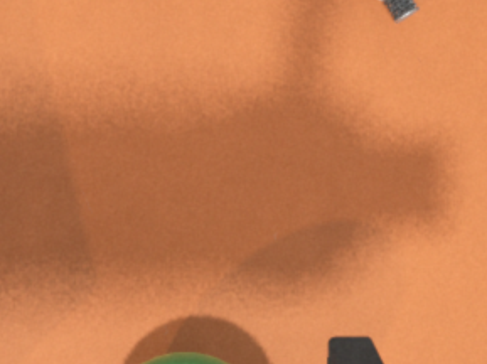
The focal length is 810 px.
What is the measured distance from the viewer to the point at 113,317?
13.21 inches

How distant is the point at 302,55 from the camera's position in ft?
1.153

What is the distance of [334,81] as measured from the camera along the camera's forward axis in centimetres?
35.2

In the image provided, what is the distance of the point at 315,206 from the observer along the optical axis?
346 mm

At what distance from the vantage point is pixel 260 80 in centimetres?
34.9

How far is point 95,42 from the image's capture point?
1.129 feet

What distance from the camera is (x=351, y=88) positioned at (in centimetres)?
35.2

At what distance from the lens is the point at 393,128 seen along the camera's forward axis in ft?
1.155
